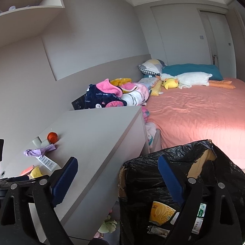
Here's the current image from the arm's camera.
**Question:** The pink sheet at (x=202, y=117) is how far from the surface at (x=133, y=176)? In millimetres, please. Spell it out.
**Answer:** seven hundred twelve millimetres

**Question:** In the actual world, the surface at (x=42, y=146) is how far from the surface at (x=135, y=93)? In millimetres, please. Spell it out.
**Answer:** seven hundred seventy-three millimetres

**Question:** How far into the scene is the surface at (x=105, y=186), counting from the camera? In millimetres, please. Spell it out.
**Answer:** two hundred sixty-one millimetres

